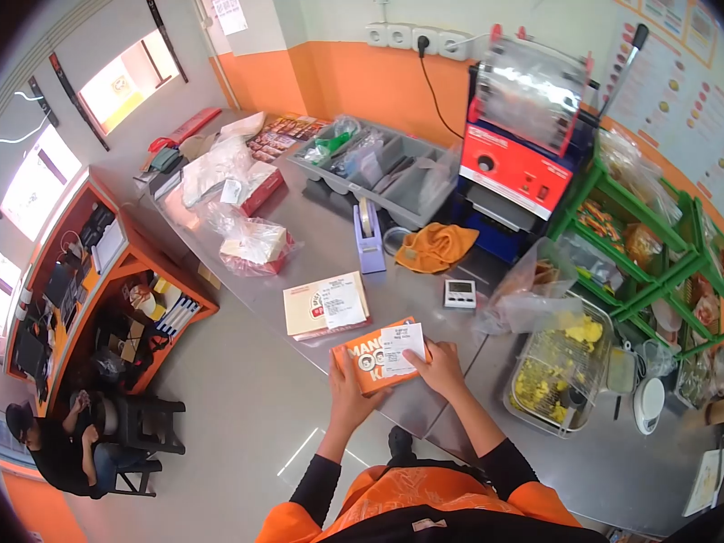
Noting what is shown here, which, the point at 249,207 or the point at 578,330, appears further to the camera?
the point at 249,207

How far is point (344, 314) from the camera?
56.0 centimetres

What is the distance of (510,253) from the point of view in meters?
0.63

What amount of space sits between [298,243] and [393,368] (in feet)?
1.37

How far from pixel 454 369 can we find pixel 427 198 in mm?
430

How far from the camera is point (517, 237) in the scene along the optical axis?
663 millimetres

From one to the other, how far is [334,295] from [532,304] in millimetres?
392

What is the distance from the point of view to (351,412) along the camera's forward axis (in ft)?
1.44

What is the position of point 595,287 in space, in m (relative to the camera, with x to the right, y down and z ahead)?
(0.564, 0.034, 0.502)

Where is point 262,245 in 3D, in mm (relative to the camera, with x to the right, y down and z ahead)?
(-247, -65, 663)

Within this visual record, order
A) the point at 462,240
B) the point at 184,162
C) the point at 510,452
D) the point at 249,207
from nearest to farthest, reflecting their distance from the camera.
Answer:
the point at 510,452 < the point at 462,240 < the point at 249,207 < the point at 184,162

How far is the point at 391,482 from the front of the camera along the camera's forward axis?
329mm

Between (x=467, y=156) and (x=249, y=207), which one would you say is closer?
(x=467, y=156)

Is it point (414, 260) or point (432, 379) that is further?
point (414, 260)

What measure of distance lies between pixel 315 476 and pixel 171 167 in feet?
4.95

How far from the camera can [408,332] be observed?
0.52 metres

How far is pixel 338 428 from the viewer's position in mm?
421

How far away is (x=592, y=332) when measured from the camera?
45.9cm

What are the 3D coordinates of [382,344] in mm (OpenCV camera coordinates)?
(38, 138, 521)

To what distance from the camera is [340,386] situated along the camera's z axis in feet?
1.56

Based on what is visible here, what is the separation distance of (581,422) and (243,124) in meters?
1.57

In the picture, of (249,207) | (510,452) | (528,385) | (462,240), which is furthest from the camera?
(249,207)

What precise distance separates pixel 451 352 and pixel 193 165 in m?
1.24
